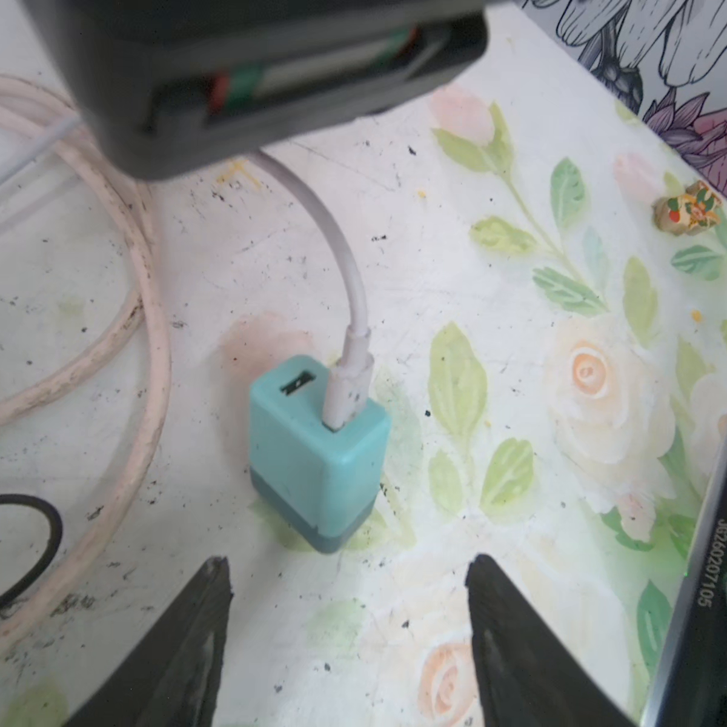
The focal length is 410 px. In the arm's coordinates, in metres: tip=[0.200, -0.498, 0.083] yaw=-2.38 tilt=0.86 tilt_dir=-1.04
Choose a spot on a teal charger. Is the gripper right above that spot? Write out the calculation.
Teal charger: pixel (318, 465)
Going straight down, the gripper lands at: (303, 559)
Error right in the picture ≈ -0.004 m
Error up in the picture ≈ 0.026 m
Picture right, in the arm's axes = (cos(yaw), sin(yaw)) = (cos(-2.38), sin(-2.38)) = (-0.724, -0.690)
Picture up, in the arm's axes = (-sin(yaw), cos(yaw)) = (0.690, -0.724)
Move = error right × picture right + error up × picture up = -0.004 × (-0.724, -0.690) + 0.026 × (0.690, -0.724) = (0.021, -0.016) m
Target = tip + move = (0.200, -0.498) + (0.021, -0.016) = (0.221, -0.514) m
Distance to move = √(0.021² + (-0.016)²) = 0.026 m
Lined up (within 0.02 m)? 0.026 ≥ 0.02, so no
